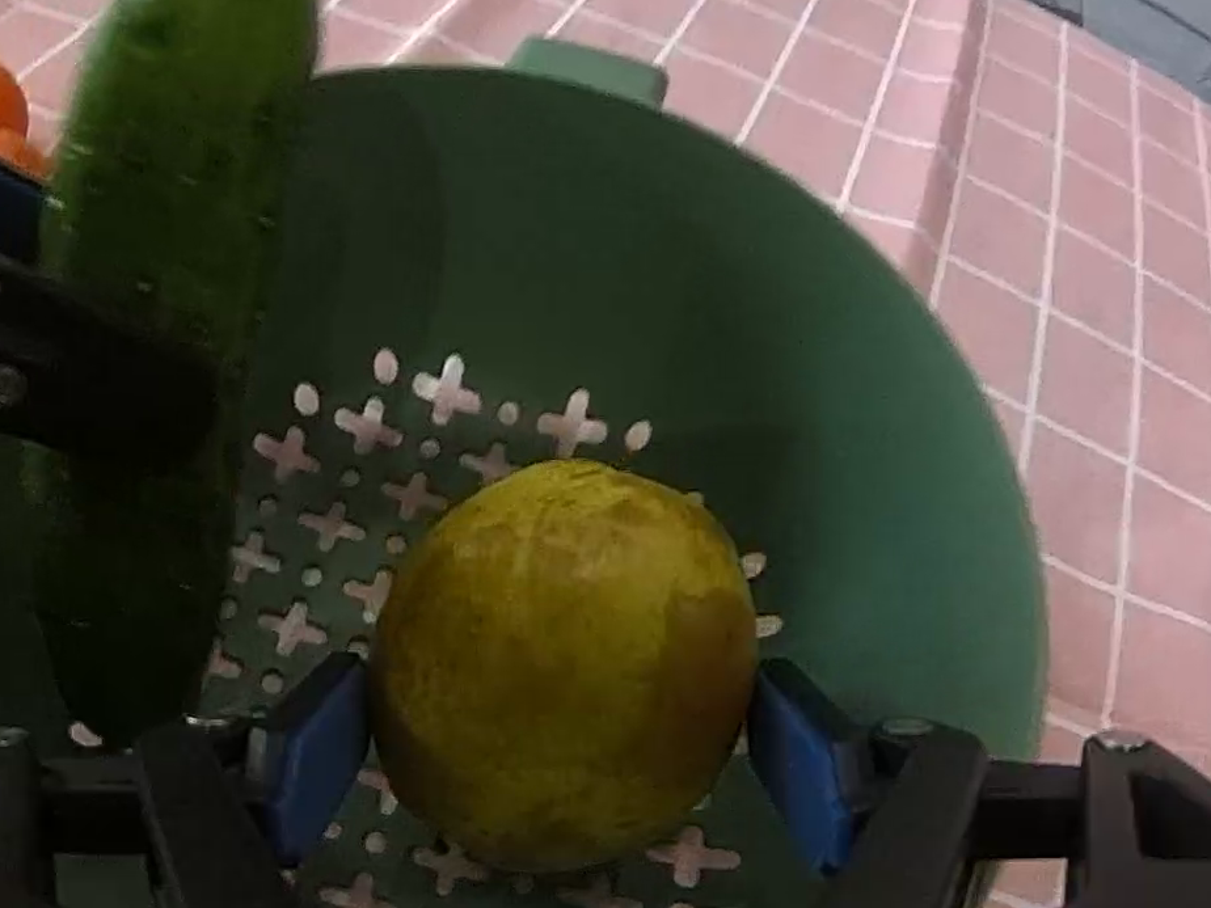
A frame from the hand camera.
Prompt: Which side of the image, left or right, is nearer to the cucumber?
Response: left

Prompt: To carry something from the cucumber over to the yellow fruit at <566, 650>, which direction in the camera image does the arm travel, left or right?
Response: right

